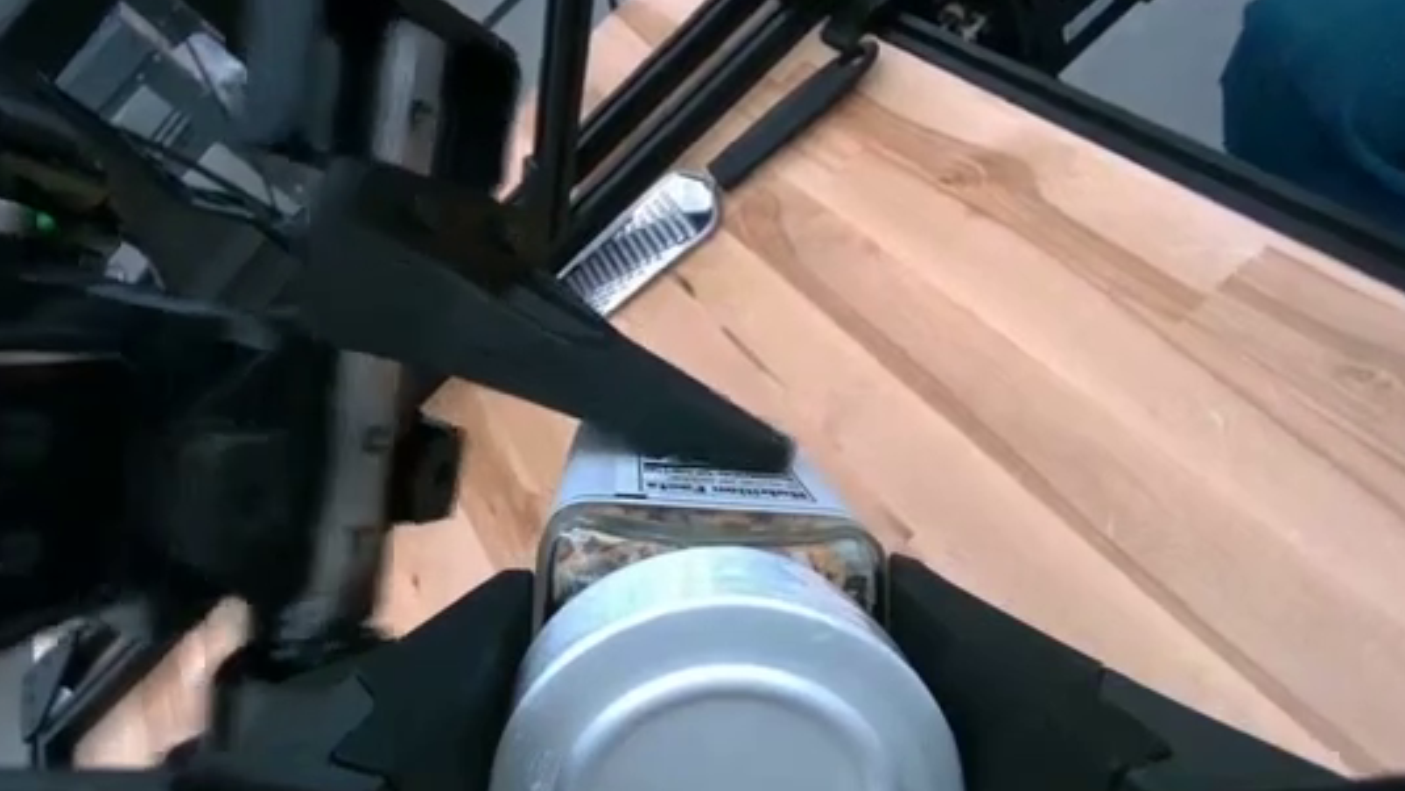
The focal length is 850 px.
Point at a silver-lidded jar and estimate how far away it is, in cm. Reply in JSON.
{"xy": [726, 776], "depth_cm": 7.3}
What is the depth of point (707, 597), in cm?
7.2
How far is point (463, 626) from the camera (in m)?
0.082
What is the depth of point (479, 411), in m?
0.536
